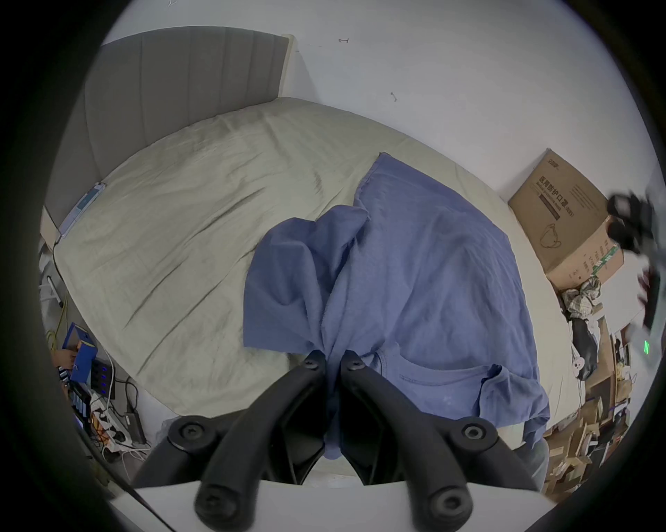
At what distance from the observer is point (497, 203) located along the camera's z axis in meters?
0.705

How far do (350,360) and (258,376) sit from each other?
0.362 feet

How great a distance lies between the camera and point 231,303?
178mm

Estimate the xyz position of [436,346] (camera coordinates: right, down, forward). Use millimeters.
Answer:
(124, 95, 203)

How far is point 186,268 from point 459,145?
122.4 centimetres

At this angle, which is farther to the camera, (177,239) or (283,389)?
(177,239)

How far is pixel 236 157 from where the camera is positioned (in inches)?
12.68

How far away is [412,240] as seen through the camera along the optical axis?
29.8 cm

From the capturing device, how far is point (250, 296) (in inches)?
7.16

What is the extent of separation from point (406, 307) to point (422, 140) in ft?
3.351

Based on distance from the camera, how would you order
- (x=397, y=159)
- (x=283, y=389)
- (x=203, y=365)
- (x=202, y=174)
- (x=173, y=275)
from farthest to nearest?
(x=397, y=159) > (x=202, y=174) > (x=173, y=275) > (x=203, y=365) > (x=283, y=389)

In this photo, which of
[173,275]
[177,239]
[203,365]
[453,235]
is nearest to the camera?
[203,365]

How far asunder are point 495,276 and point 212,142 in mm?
695

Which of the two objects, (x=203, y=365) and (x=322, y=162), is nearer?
(x=203, y=365)

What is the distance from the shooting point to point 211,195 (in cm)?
25.1

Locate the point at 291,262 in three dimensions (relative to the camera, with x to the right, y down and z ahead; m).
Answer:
(-0.040, -0.004, 0.185)

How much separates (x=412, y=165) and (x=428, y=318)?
0.508 metres

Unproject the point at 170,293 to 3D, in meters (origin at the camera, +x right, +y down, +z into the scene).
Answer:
(-0.173, 0.029, 0.161)

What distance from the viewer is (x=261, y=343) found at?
160 mm

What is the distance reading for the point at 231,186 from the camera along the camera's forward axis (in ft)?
0.890

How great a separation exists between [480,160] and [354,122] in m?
0.743

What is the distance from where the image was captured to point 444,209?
1.294 ft
